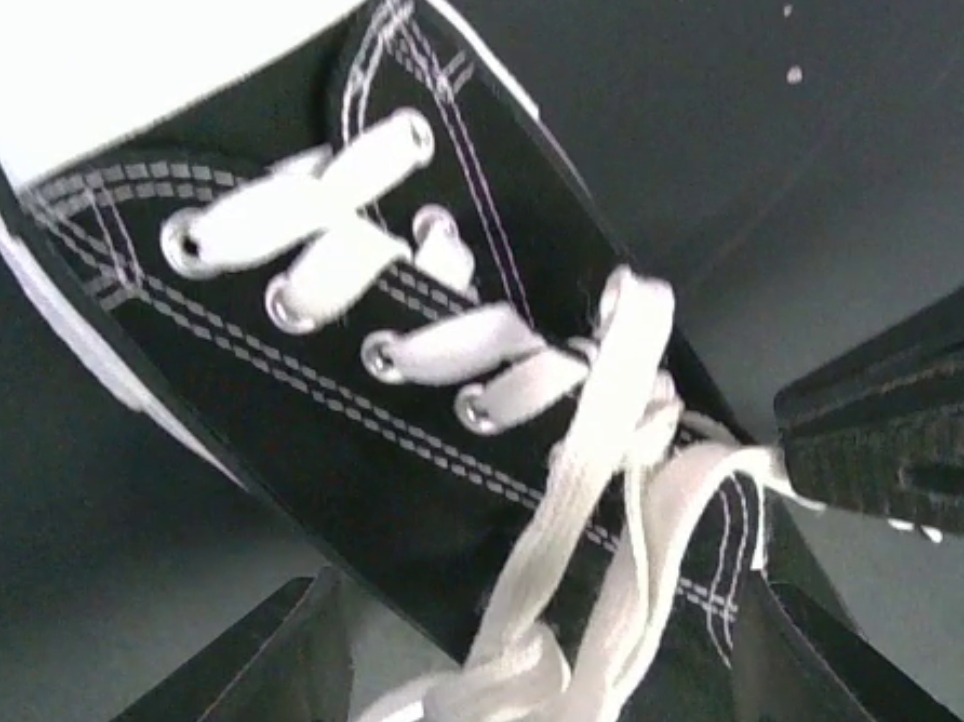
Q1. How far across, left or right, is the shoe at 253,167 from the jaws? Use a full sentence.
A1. With respect to the gripper tips, the lateral displacement of the shoe at 253,167 is 4.3cm to the left.

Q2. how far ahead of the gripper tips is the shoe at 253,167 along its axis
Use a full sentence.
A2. Measured along the approach axis, the fingertips are short of the shoe at 253,167 by 5.2cm.

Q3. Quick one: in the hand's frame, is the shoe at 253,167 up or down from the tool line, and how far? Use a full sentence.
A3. For the arm to point straight at the shoe at 253,167, its up/down shift in the gripper's own frame is 3.9cm up.

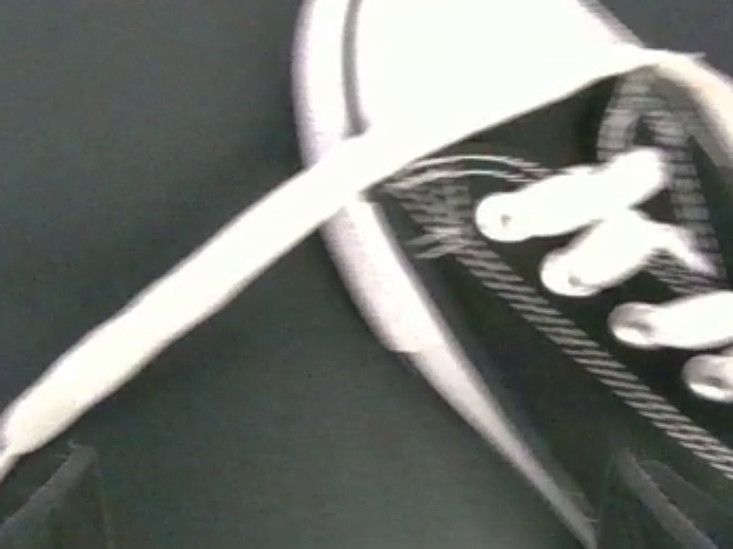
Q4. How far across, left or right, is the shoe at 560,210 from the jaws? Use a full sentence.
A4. With respect to the gripper tips, the lateral displacement of the shoe at 560,210 is 4.0cm to the right.

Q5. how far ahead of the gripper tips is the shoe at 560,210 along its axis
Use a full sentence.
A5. Measured along the approach axis, the fingertips are short of the shoe at 560,210 by 7.4cm.

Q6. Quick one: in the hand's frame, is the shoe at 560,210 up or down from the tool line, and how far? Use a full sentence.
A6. For the arm to point straight at the shoe at 560,210, its up/down shift in the gripper's own frame is 0.3cm up.

